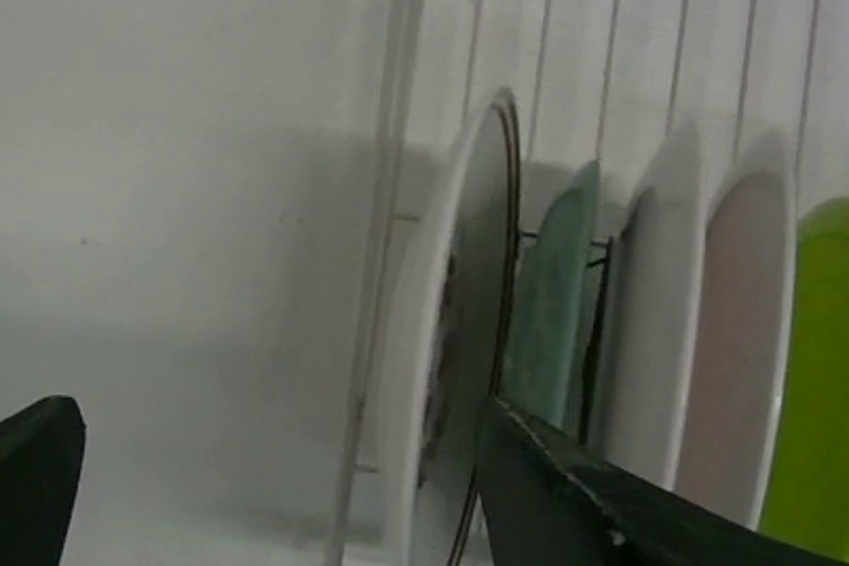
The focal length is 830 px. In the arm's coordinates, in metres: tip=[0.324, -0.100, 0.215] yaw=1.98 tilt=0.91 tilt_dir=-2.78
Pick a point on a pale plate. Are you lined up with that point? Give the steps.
Pale plate: at (744, 338)
Where the gripper would land if lowered vertically: (262, 372)
Offset right in the image ≈ 0.123 m
Offset up in the image ≈ 0.013 m
Image right, in the arm's axes = (cos(yaw), sin(yaw)) = (cos(1.98), sin(1.98)) = (-0.398, 0.917)
Image up, in the arm's axes = (-sin(yaw), cos(yaw)) = (-0.917, -0.398)
Move = offset right · image right + offset up · image up = 0.123 · (-0.398, 0.917) + 0.013 · (-0.917, -0.398) = (-0.061, 0.108) m
New position = tip + move = (0.324, -0.100) + (-0.061, 0.108) = (0.263, 0.008) m
Distance to move = √((-0.061)² + 0.108²) = 0.124 m
Lined up (within 0.02 m)? 0.124 ≥ 0.02, so no
